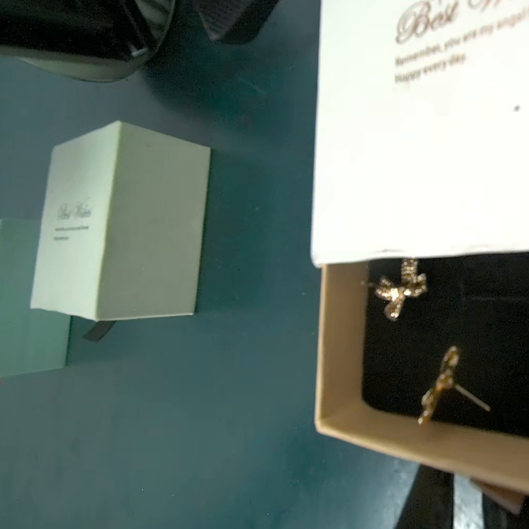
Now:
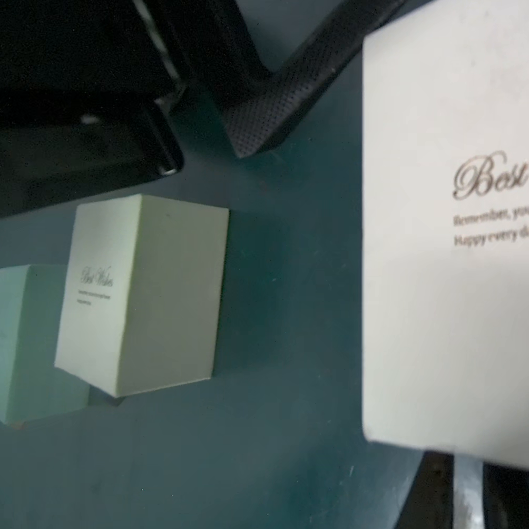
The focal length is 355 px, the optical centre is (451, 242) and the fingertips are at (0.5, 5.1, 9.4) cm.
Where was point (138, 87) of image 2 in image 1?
out of view
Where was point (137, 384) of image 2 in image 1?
[119, 310]
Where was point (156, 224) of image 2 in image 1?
[136, 152]
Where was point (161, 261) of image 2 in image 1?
[141, 190]
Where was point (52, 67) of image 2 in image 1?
out of view
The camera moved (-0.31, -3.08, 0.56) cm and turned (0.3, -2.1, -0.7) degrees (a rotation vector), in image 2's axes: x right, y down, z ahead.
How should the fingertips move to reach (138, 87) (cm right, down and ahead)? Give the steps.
In image 1: out of view, so can't triangulate
Depth: about 9.2 cm
Right of the camera: about -8.2 cm
Down from the camera: about -3.8 cm
Offset = (right, down, depth) - fingertips = (-8.2, -3.8, 9.2) - (0.5, 5.1, 9.4) = (-8.7, -8.9, -0.2) cm
If I closed now, would that point be between the fingertips? no
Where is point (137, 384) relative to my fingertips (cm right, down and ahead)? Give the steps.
In image 1: (119, 310)
Lens distortion: small
Corrected for the turn = (119, 310) rotated by (-0.3, 2.1, 0.7) degrees = (142, 306)
Disparity in y = 306 - 384 = -78 px
Pixels from centre = 306 - 242 = 64 px
Depth = (focal length * move down - pixels from centre * move ahead) / disparity = (355 * (-3.08) - 64 * 0.56) / (-78) = (-1093.4 - 35.84) / (-78) = -1129.24 / (-78) = 14.5 cm
Right of the camera: about -12.9 cm
Down from the camera: about 5.4 cm
Offset = (right, down, depth) - fingertips = (-12.9, 5.4, 14.5) - (0.5, 5.1, 9.4) = (-13.4, 0.3, 5.1) cm
If I closed now, would that point be between the fingertips? no
